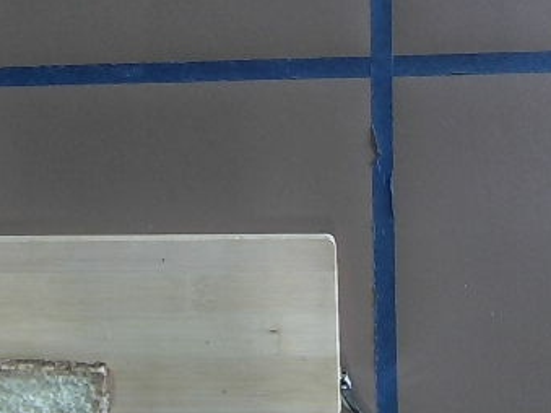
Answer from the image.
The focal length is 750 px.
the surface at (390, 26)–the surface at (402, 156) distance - 6 cm
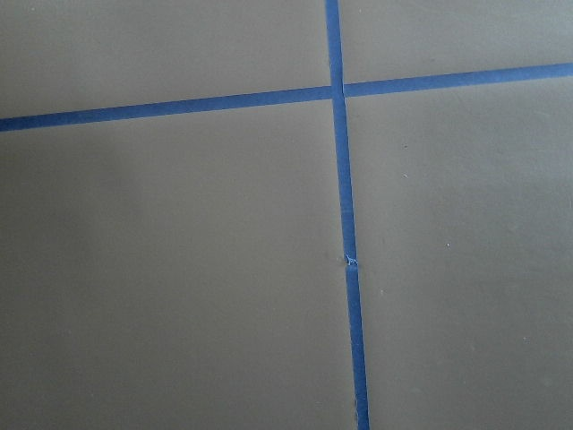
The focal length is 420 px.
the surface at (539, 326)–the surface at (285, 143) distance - 25 cm
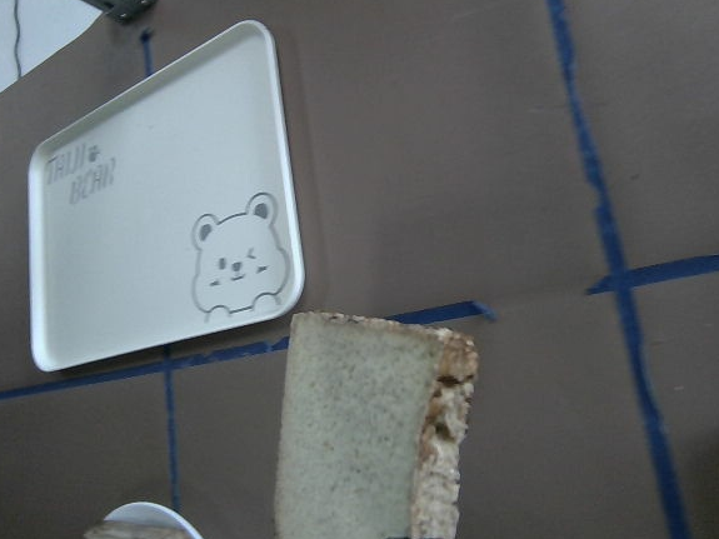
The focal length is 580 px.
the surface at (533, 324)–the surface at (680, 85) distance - 16 cm
